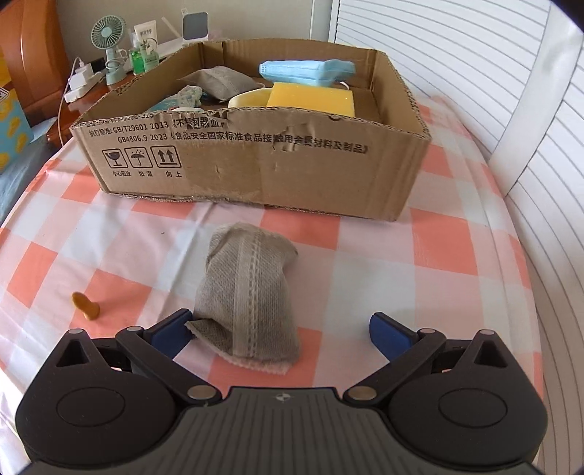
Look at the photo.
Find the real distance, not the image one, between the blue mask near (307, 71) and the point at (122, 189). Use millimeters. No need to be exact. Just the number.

197

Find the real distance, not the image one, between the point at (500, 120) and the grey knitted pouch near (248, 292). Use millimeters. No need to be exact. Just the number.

397

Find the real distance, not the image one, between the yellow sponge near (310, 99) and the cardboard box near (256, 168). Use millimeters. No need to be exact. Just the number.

87

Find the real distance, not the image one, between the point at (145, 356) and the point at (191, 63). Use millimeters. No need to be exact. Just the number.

365

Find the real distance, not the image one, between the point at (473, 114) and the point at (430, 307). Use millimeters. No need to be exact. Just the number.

350

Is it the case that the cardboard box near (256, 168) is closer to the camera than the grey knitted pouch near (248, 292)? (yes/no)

No.

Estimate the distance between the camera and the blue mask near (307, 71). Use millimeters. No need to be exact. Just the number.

214

